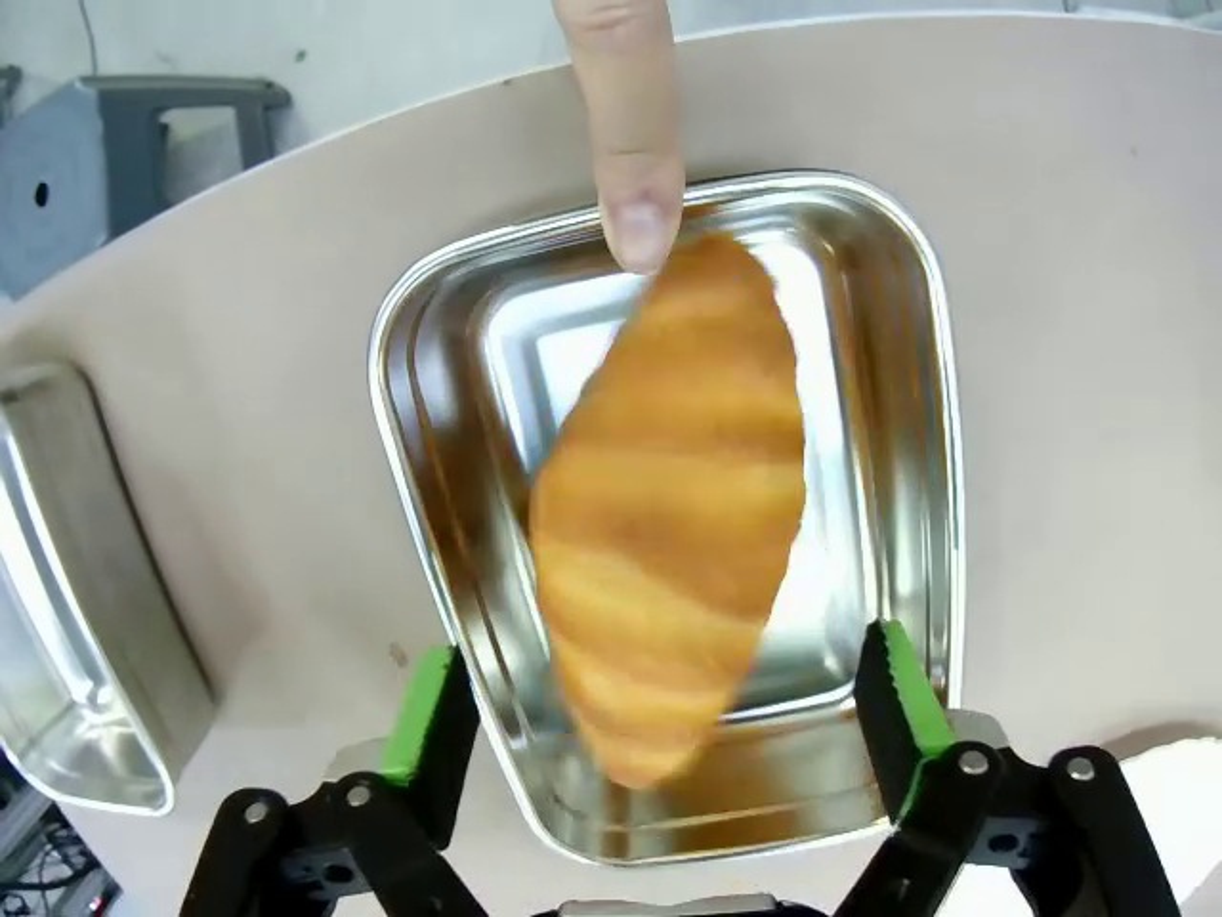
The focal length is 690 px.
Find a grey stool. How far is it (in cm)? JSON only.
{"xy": [83, 157], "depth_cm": 60.2}
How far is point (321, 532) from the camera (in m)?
0.224
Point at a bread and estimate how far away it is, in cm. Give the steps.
Location: (669, 495)
Edge pixels: (546, 462), (787, 553)
Span in pixels = √((787 − 546)² + (553 − 462)²) = 258 px
True span ≈ 6.4 cm
Distance from the camera = focal length × true span / span in pixels = 690 × 6.4 / 258 = 17.1 cm
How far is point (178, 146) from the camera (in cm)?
95.6
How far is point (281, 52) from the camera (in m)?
0.976
